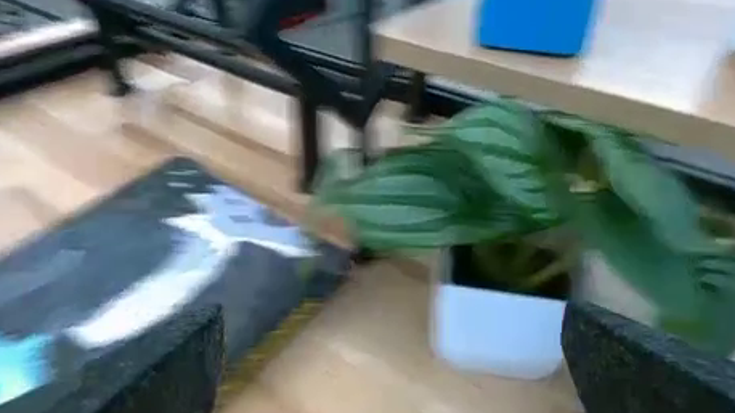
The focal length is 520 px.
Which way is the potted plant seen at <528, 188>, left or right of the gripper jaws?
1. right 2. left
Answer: 1.
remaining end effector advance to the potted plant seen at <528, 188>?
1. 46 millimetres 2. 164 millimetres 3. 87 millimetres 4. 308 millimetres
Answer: 3.
